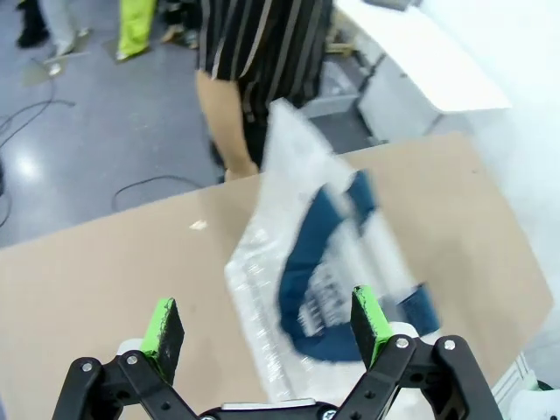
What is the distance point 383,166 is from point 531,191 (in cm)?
102.3

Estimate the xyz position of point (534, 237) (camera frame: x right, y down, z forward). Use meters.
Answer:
(1.187, 0.108, 1.139)

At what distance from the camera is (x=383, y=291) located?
0.878ft

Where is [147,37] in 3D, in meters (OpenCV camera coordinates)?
(-1.002, -1.342, 1.996)

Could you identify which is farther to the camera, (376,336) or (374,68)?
(374,68)

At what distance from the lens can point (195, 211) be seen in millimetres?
521

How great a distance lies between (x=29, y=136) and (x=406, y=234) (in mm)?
2094

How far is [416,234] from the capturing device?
1.966ft

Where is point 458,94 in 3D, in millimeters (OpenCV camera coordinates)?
(649, -433, 965)

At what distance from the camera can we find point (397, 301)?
0.835 feet

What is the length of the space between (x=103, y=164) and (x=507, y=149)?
2.05 meters

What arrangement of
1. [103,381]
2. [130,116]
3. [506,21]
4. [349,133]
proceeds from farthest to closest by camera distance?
[349,133]
[130,116]
[506,21]
[103,381]

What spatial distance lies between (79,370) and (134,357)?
2.0 centimetres

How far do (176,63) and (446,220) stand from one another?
2.09 m

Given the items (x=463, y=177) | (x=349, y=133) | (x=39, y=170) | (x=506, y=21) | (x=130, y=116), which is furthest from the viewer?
(x=349, y=133)

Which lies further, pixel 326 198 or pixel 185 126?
pixel 185 126

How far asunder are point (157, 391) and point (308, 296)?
1.024 ft

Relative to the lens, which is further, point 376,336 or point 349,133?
point 349,133

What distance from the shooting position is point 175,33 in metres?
2.16

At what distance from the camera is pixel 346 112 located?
6.816ft

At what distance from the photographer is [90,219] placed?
1377mm

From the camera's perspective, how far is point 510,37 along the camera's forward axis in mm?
978

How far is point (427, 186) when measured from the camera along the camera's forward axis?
674mm
